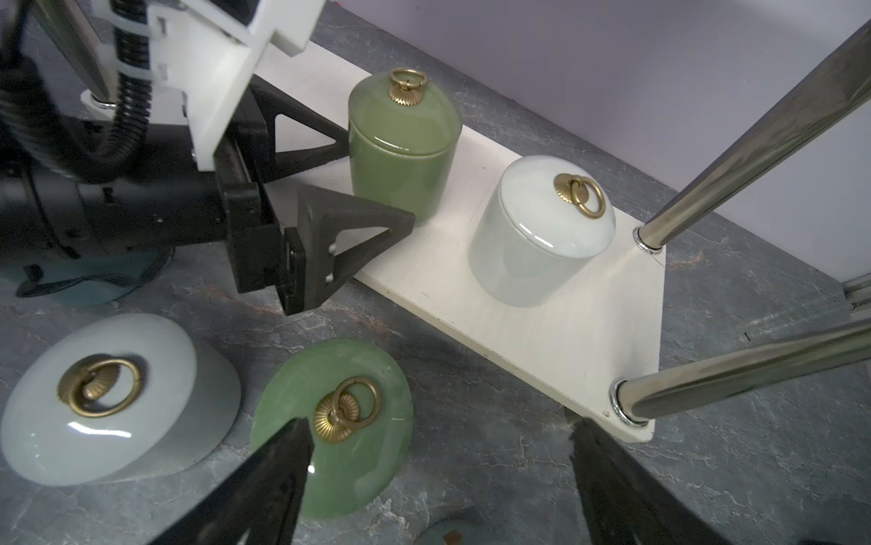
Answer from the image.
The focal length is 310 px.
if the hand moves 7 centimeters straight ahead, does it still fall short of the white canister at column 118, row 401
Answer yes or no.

no

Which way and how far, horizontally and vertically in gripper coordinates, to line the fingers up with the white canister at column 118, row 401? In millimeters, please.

It's 151 millimeters left and 29 millimeters down in the gripper's frame.

